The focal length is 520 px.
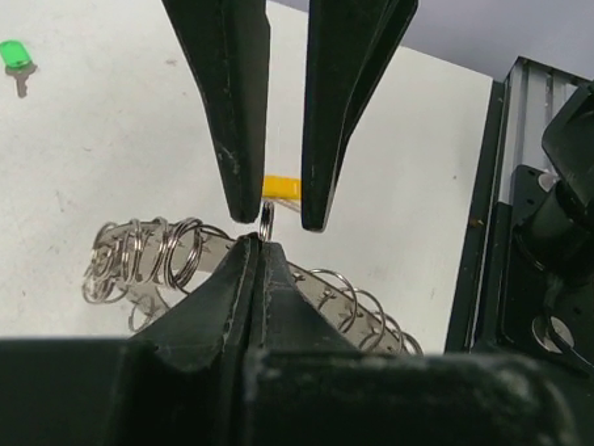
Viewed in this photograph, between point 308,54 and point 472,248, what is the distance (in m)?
0.36

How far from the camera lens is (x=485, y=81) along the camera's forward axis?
0.59m

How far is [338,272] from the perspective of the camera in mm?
384

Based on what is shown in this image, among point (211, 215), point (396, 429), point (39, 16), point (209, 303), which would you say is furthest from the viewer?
point (39, 16)

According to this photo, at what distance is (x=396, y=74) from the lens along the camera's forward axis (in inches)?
22.24

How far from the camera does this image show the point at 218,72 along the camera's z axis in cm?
11.7

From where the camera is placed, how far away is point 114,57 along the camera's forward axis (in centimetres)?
49.6

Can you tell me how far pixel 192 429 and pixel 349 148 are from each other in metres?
0.43

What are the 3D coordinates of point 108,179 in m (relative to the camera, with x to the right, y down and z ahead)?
(-0.149, -0.035, 0.399)

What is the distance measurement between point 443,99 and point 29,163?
1.342ft

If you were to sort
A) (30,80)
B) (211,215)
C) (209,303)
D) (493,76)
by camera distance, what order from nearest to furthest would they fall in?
(209,303), (211,215), (30,80), (493,76)

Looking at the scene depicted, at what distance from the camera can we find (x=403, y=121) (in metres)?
0.51

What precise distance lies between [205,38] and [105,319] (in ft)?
0.85

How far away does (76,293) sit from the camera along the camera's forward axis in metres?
0.34

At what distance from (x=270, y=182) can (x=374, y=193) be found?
3.56 inches

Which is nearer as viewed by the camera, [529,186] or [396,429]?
[396,429]

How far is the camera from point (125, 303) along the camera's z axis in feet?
1.10

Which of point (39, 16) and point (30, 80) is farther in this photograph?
point (39, 16)

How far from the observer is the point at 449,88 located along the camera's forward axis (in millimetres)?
566

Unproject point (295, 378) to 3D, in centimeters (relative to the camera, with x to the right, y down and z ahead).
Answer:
(0.0, 1.0, 3.3)

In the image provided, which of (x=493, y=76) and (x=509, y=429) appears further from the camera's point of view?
(x=493, y=76)

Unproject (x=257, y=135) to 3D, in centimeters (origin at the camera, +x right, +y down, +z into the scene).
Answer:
(-1.1, -2.3, 13.6)

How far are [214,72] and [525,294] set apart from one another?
345 millimetres
